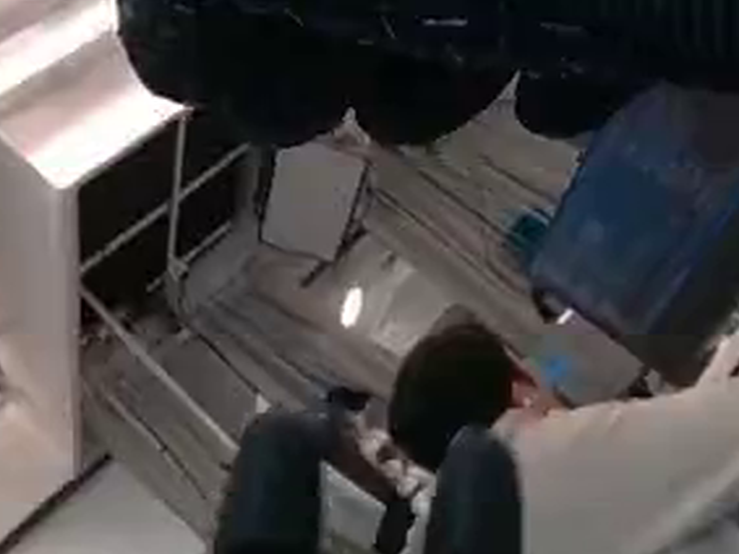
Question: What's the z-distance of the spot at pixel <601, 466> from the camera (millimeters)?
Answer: Approximately 963mm.

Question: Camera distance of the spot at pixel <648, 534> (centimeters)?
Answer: Approximately 96.0cm.

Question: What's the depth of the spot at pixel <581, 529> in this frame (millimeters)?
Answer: Approximately 949mm.

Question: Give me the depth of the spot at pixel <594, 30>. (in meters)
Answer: Approximately 0.067m.

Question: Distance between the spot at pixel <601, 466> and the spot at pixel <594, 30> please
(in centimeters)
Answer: Approximately 93.5cm.

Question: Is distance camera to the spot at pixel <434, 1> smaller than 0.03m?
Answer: No.

